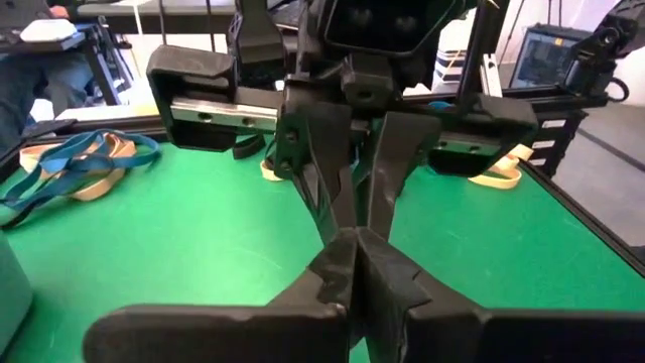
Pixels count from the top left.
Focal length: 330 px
> What's the length of the vector from the surface at column 375, row 328 to the surface at column 573, row 187? Round it.
The actual distance between the surface at column 375, row 328 and the surface at column 573, row 187 is close to 200 cm.
> the surface at column 579, row 241 or the surface at column 615, row 223 nearer to camera
Depth-wise, of the surface at column 579, row 241 and the surface at column 615, row 223, the nearer is the surface at column 579, row 241.
> Is the surface at column 375, row 328 nearer to the camera than the surface at column 626, row 269, or the other way round?
Of the surface at column 626, row 269 and the surface at column 375, row 328, the shallower in depth is the surface at column 375, row 328.
> Please compute the straight-line distance between the surface at column 615, row 223 and the surface at column 579, row 241. Round it.
Going straight from the surface at column 615, row 223 to the surface at column 579, row 241 covers 147 cm.
> What's the spatial distance between the surface at column 390, row 316 and the surface at column 626, row 269? Round it.
A string stretched from the surface at column 390, row 316 to the surface at column 626, row 269 would measure 37 cm.
